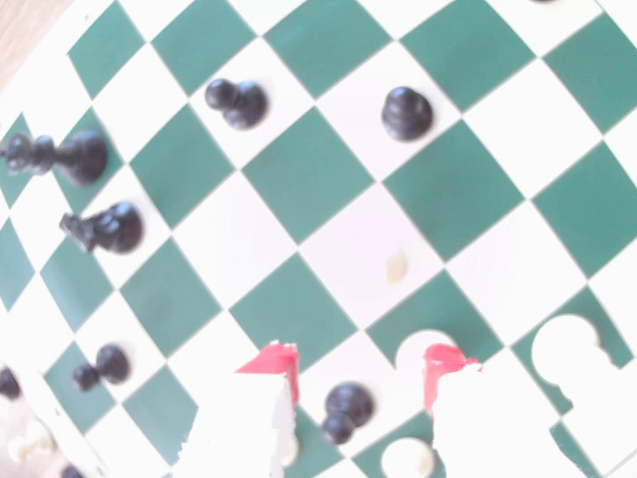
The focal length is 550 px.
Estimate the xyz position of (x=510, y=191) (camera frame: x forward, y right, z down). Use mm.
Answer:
(181, 66, -17)

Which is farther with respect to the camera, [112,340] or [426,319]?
[112,340]

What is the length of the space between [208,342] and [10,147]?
0.11 m

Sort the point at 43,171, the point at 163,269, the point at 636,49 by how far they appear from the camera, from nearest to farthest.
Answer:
the point at 636,49 < the point at 43,171 < the point at 163,269

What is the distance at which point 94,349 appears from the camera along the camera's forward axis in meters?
0.22

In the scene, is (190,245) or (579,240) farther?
(190,245)

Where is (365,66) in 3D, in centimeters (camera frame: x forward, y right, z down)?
(19.0, 1.6, -6.3)

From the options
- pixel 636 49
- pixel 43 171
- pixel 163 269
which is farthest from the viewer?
pixel 163 269

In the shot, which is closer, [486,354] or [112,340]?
[486,354]

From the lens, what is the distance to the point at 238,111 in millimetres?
191

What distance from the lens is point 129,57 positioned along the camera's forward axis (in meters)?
0.21

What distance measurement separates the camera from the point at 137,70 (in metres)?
0.21

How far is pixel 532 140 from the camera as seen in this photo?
178mm

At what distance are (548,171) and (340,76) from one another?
82 mm

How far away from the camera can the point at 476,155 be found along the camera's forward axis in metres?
0.18

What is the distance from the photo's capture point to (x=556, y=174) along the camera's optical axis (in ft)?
0.58

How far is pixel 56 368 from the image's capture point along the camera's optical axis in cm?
23.0

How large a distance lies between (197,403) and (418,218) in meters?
0.12

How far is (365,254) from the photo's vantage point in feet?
0.64

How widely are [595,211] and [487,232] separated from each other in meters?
0.04

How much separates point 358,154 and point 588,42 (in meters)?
0.10

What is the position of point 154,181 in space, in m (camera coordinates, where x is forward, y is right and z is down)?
(0.211, -0.067, -0.023)

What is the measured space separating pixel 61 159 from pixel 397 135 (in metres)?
0.13
